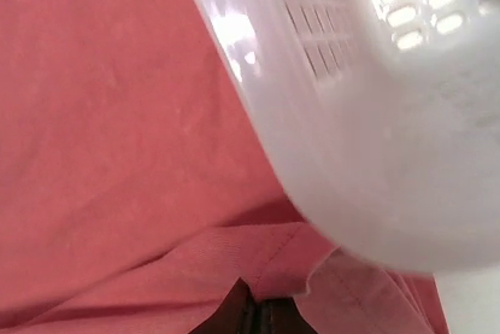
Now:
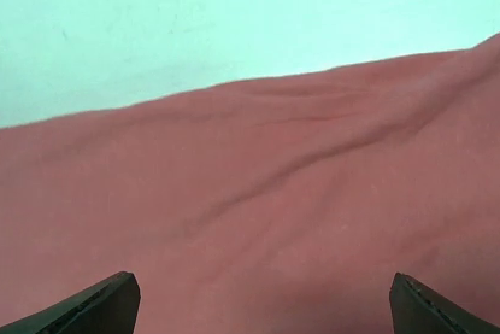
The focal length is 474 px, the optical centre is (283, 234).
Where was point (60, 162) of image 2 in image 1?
out of view
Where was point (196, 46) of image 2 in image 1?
out of view
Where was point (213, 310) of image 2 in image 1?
out of view
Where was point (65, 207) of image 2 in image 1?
out of view
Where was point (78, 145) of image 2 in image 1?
out of view
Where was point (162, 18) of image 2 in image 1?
out of view
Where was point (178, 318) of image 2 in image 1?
out of view
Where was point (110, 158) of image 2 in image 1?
out of view
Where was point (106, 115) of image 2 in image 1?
out of view
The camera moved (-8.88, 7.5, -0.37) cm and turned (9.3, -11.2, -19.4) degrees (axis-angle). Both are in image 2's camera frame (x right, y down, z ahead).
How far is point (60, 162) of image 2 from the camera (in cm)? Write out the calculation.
In image 1: out of view, so can't triangulate
Depth by eye ≈ 29.0 cm
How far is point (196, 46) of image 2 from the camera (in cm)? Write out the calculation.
In image 1: out of view, so can't triangulate
Depth by eye ≈ 25.7 cm
